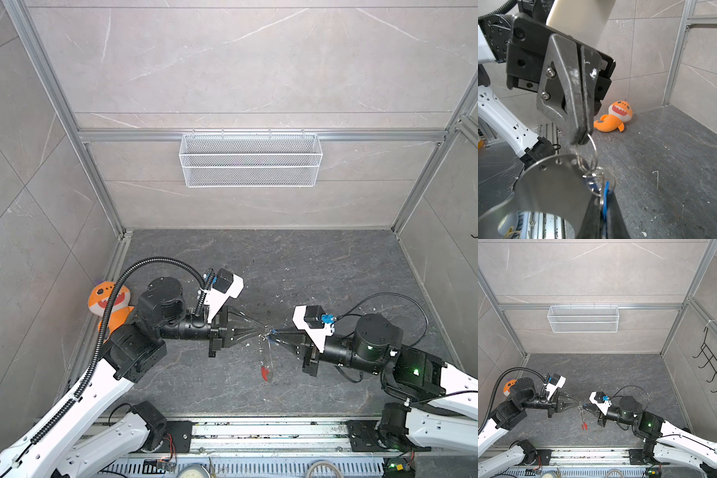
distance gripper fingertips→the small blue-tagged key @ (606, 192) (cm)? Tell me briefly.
Measured from the fingertips, the small blue-tagged key @ (606, 192) is 1 centimeter away.
